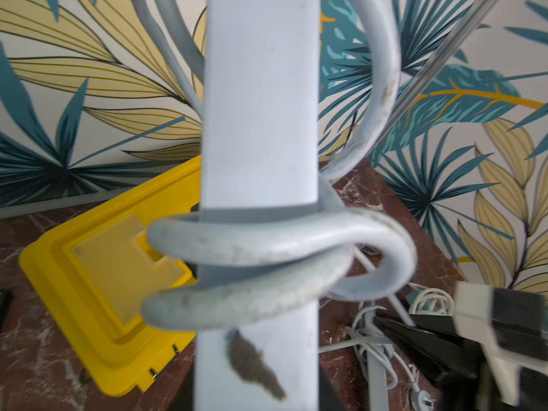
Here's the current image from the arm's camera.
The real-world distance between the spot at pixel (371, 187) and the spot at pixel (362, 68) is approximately 0.343 m.
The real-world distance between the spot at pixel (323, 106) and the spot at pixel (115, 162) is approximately 0.505 m.
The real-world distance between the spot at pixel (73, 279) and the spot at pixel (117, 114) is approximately 0.268 m.
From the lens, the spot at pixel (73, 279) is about 0.199 m away.
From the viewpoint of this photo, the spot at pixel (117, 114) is 0.357 m away.
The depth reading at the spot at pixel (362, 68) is 0.581 m.
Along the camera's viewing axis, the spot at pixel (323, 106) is 0.619 m out.
